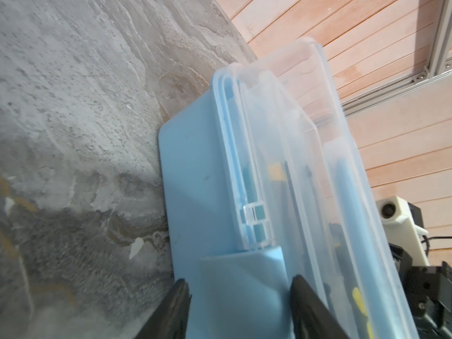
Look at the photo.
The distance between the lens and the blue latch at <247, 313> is 93 mm.
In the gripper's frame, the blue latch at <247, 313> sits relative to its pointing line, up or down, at 7 mm down.
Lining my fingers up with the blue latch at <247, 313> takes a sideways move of 4 mm right.
